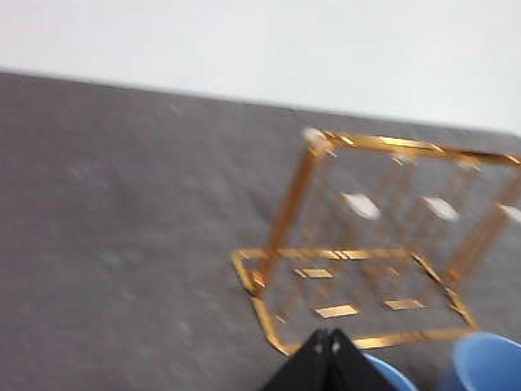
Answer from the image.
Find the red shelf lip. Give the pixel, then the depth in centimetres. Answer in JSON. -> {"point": null, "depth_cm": null}
